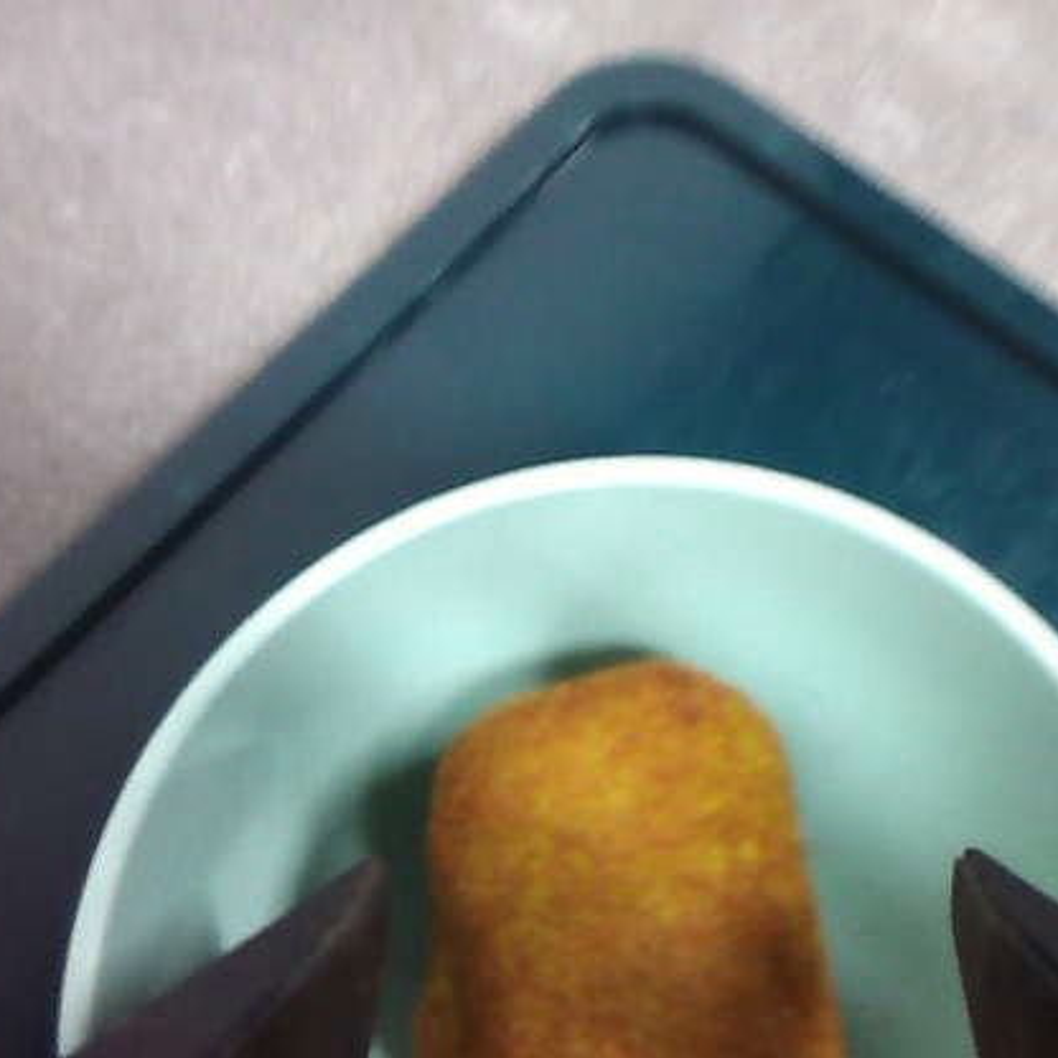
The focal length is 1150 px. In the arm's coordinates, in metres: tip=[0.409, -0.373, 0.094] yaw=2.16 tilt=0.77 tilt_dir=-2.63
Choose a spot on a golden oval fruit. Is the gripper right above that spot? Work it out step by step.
Golden oval fruit: pixel (626, 937)
Where the gripper would land: (674, 912)
Gap right in the picture ≈ -0.006 m
Gap up in the picture ≈ -0.003 m
Picture right, in the arm's axes = (cos(yaw), sin(yaw)) = (cos(2.16), sin(2.16)) = (-0.556, 0.831)
Picture up, in the arm's axes = (-sin(yaw), cos(yaw)) = (-0.831, -0.556)
Move = gap right * picture right + gap up * picture up = -0.006 * (-0.556, 0.831) + (-0.003) * (-0.831, -0.556) = (0.006, -0.003) m
Goal = tip + move = (0.409, -0.373) + (0.006, -0.003) = (0.415, -0.376) m
Distance to move = sqrt(0.006^2 + (-0.003)^2) = 0.007 m
Lined up (within 0.02 m)? 0.007 < 0.02, so yes
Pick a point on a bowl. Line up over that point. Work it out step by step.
Bowl: pixel (990, 662)
Where the gripper would land: (674, 912)
Gap right in the picture ≈ 0.041 m
Gap up in the picture ≈ 0.030 m
Picture right, in the arm's axes = (cos(yaw), sin(yaw)) = (cos(2.16), sin(2.16)) = (-0.556, 0.831)
Picture up, in the arm's axes = (-sin(yaw), cos(yaw)) = (-0.831, -0.556)
Move = gap right * picture right + gap up * picture up = 0.041 * (-0.556, 0.831) + 0.030 * (-0.831, -0.556) = (-0.048, 0.017) m
Goal = tip + move = (0.409, -0.373) + (-0.048, 0.017) = (0.361, -0.356) m
Distance to move = sqrt((-0.048)^2 + 0.017^2) = 0.051 m
Lined up before the move (within 0.02 m)? 0.051 >= 0.02, so no
